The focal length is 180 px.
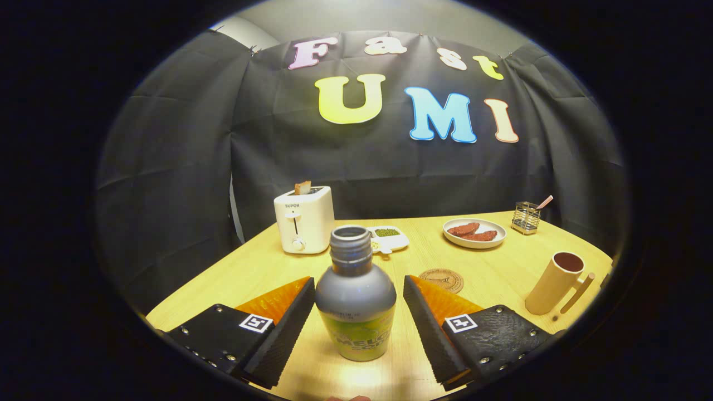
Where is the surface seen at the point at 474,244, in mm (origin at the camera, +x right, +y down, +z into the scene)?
(271, 101, 375)

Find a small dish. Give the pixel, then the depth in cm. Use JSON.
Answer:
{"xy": [389, 239], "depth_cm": 47.2}

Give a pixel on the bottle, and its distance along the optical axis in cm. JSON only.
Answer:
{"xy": [355, 296], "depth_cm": 10.3}

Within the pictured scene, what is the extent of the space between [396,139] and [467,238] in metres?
0.50

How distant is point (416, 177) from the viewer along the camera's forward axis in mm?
707

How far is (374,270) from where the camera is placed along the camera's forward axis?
0.12 meters

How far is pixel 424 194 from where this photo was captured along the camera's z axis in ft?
2.37

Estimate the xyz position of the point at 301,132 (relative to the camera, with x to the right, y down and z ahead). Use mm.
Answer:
(-256, -364, 675)

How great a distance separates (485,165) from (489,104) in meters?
0.40

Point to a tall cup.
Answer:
[554,283]

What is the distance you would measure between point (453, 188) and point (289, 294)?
0.77 metres

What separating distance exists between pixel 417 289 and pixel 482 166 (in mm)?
810

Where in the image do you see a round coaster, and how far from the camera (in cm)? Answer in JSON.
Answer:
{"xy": [440, 279], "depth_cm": 28.4}

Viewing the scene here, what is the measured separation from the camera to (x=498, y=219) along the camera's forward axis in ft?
1.86

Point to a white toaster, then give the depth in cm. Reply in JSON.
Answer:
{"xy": [304, 219], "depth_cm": 38.8}

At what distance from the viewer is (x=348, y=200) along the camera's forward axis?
2.415 feet

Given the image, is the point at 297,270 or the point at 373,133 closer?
the point at 297,270

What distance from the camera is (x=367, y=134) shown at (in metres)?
0.67

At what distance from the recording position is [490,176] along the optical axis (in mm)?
693

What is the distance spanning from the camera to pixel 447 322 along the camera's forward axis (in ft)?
0.22

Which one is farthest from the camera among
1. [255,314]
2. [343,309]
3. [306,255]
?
[306,255]

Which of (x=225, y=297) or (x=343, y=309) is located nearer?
(x=343, y=309)

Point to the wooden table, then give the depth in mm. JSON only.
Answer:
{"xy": [501, 267], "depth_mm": 277}
